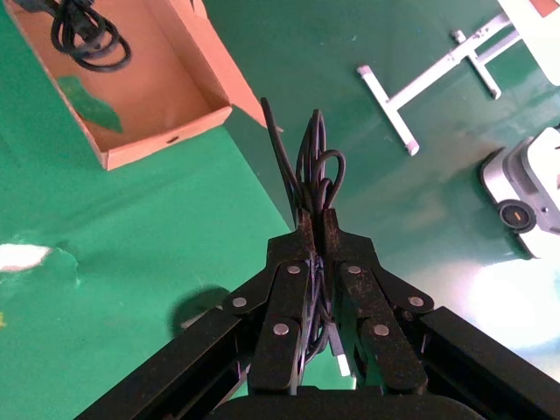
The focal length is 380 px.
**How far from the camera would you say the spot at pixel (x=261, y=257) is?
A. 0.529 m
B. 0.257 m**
A.

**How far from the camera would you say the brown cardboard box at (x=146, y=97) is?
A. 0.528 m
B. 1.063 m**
A.

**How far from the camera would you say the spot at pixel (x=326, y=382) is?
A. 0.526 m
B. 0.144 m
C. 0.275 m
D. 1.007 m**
A.

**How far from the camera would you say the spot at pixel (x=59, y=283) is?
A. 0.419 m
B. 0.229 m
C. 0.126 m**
A.

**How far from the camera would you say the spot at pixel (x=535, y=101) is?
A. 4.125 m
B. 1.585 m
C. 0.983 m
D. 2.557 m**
D.

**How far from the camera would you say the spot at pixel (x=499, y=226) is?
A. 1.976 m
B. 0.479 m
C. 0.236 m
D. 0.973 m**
A.

